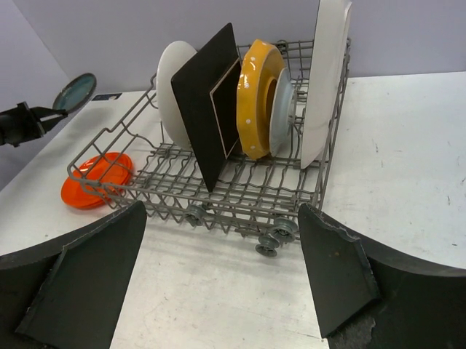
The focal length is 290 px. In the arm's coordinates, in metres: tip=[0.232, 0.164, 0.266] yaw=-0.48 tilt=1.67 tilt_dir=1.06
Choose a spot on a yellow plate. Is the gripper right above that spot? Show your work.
Yellow plate: at (263, 62)
Going straight down, the gripper lands at: (287, 344)
Error right in the picture ~ 0.032 m (measured parallel to the ground, though from here the point appears left of the landing spot)
Error up in the picture ~ 0.312 m
Picture right, in the arm's axes = (cos(yaw), sin(yaw)) = (cos(-0.48), sin(-0.48)) = (0.887, -0.462)
Picture up, in the arm's axes = (-sin(yaw), cos(yaw)) = (0.462, 0.887)
Move = error right * picture right + error up * picture up = 0.032 * (0.887, -0.462) + 0.312 * (0.462, 0.887) = (0.173, 0.262) m
New position = tip + move = (0.232, 0.164) + (0.173, 0.262) = (0.405, 0.426) m
Length of the move = sqrt(0.173**2 + 0.262**2) = 0.314 m
Lined up (within 0.02 m)? 0.314 >= 0.02, so no
